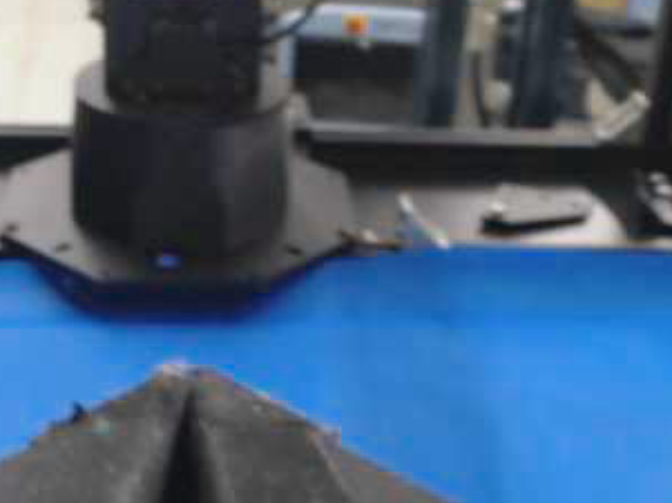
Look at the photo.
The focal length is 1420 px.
- Which of these is closer to the viewer: the surface at (244, 25) or the surface at (45, 175)?
- the surface at (244, 25)
- How far is the surface at (144, 300) from me, looking through this camera? [inches]
- 30.0 inches
- Any idea how far the surface at (144, 83) is from the surface at (483, 376)? [inches]
- 9.3 inches
- Estimate the distance between the camera and the surface at (483, 376). [inches]
- 28.3 inches
